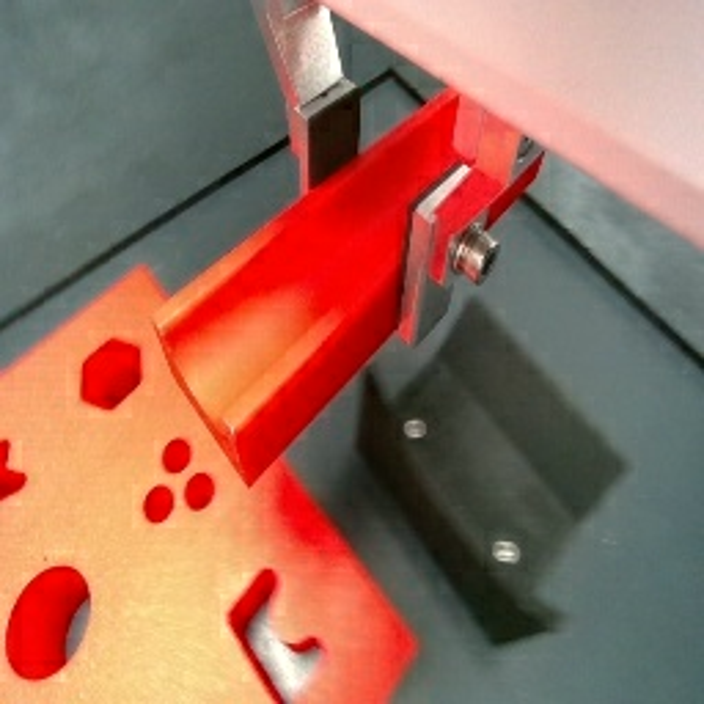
I'd like to know which is nearer the camera: the spot at (680, 669) or the spot at (136, 589). Format: JSON
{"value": "spot at (136, 589)"}
depth from camera for the fixture located at (490, 496)
(Unit: centimeters) Format: JSON
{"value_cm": 26.4}
At what distance from the camera does the spot at (336, 103) appear in centimeters? Format: JSON
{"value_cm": 14.0}
So how far away from us is the spot at (611, 587) in this picture in centimeters? Format: JSON
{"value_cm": 25.3}
Which has more distance from the camera: the spot at (438, 512) or the spot at (661, 334)? Format: JSON
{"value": "spot at (661, 334)"}
In this picture, how far from the camera is the spot at (372, 441) in centimeters? Format: JSON
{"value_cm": 25.2}
